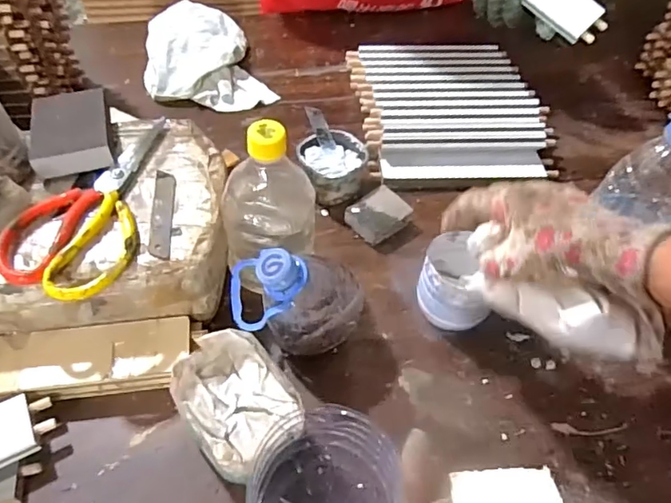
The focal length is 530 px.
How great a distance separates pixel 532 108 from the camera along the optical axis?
671 mm

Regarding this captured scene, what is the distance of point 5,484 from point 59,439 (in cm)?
4.7

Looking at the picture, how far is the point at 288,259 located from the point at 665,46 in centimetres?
65.3

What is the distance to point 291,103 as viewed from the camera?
72.1 cm

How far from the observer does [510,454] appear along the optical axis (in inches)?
17.63

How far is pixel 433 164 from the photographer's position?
65.0 centimetres

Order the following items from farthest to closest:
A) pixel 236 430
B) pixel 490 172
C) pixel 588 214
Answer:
1. pixel 490 172
2. pixel 236 430
3. pixel 588 214

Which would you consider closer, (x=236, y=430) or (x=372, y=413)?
(x=236, y=430)

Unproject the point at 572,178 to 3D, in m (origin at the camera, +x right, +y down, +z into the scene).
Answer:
(0.285, -0.088, 0.658)

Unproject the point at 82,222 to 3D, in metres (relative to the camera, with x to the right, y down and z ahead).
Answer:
(-0.221, -0.025, 0.454)

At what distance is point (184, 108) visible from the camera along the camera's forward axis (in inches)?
27.90

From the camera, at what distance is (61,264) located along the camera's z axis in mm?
418

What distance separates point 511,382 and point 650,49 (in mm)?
562

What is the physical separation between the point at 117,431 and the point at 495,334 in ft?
1.16

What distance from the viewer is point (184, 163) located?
0.50 m

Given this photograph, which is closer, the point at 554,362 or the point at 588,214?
the point at 588,214

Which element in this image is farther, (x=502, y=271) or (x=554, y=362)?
(x=554, y=362)

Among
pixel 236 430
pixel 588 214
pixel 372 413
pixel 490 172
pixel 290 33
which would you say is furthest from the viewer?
pixel 290 33

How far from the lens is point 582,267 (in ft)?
1.10

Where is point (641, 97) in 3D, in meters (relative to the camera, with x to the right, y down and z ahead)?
(0.431, -0.218, 0.776)

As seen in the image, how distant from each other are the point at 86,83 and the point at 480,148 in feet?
1.78

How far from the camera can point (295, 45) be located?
807 millimetres

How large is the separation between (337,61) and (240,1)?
3.017 feet
